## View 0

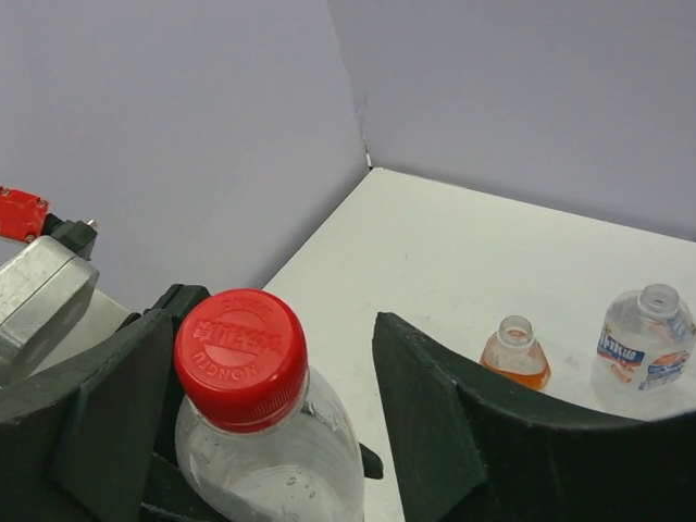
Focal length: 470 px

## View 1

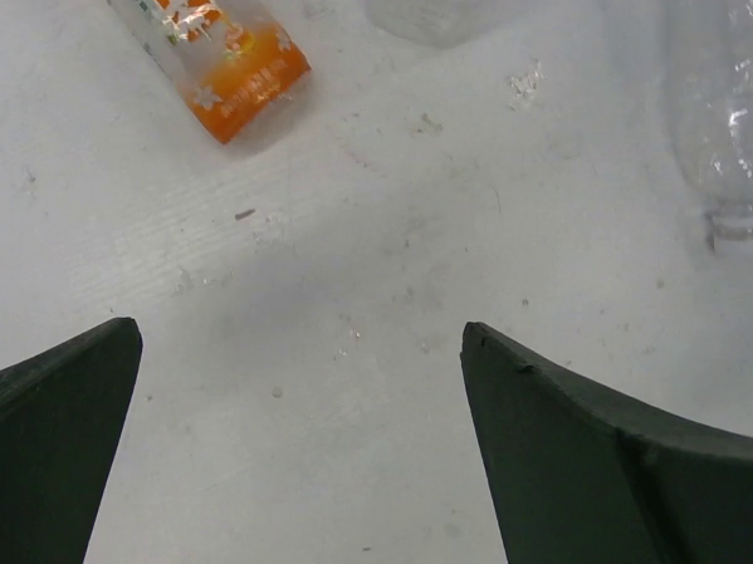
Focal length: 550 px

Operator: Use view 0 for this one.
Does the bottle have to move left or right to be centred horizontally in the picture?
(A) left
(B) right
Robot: A
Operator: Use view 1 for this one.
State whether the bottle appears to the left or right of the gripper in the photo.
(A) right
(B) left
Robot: A
